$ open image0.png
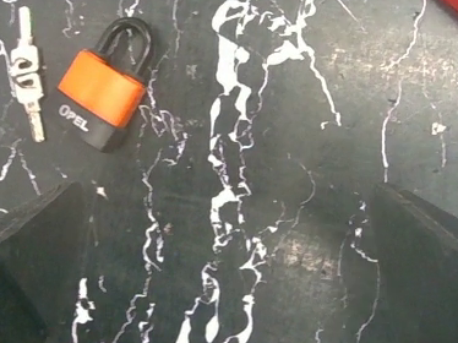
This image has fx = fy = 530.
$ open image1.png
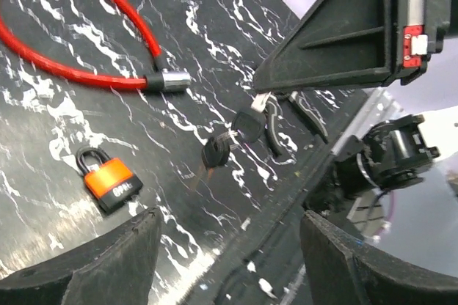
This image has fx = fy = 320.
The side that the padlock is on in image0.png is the left.
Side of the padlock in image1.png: left.
